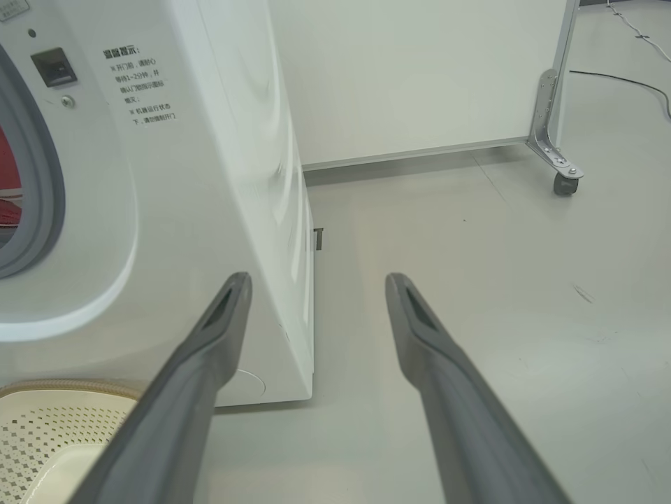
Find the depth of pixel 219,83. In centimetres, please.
It's roughly 22.7 centimetres from the lens.
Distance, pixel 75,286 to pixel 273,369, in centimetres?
Around 22.1 centimetres.
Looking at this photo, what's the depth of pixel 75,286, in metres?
0.310 metres or so.
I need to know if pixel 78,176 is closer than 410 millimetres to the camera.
Yes
